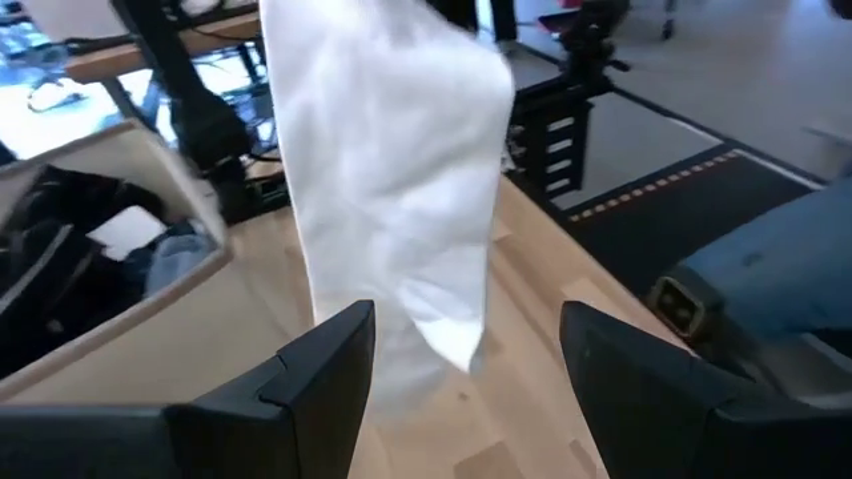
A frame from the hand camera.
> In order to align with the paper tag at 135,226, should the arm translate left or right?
Left
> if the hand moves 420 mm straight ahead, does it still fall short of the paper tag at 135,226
No
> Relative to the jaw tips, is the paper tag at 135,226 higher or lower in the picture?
Higher
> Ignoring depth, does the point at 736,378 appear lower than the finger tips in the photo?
Yes
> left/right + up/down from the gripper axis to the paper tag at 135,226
Left 271 mm; down 59 mm
